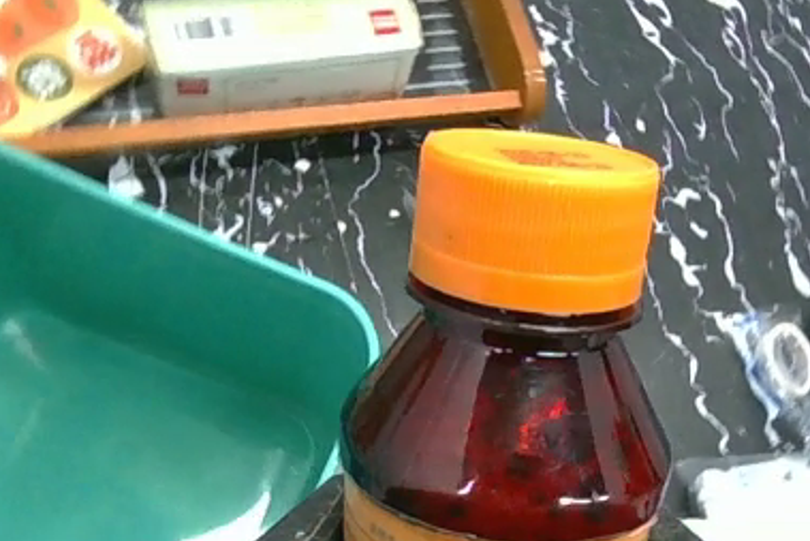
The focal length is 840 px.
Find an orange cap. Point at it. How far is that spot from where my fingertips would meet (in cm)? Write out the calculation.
Where the fingertips would meet: pixel (485, 493), depth ≈ 14.9 cm
Orange cap: pixel (533, 221), depth ≈ 8.7 cm
Ahead = object depth − fingertip depth = 8.7 − 14.9 = -6.2 cm
Right of the fingertips ≈ 0.6 cm
Down from the fingertips ≈ -3.6 cm
Distance = √(ahead² + right² + down²) = √((-6.2)² + 0.6² + (-3.6)²) = 7.2 cm
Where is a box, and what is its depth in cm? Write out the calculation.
Location: (304, 48)
Edge pixels: (153, 59), (422, 37)
Size in the image = √((422 − 153)² + (59 − 37)²) = 270 px
Physical size ≈ 11.2 cm
Depth = focal length × physical size ÷ size in the image = 840 × 11.2 ÷ 270 = 34.8 cm
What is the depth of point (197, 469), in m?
0.34
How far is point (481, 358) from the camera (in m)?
0.09
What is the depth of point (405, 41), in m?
0.36
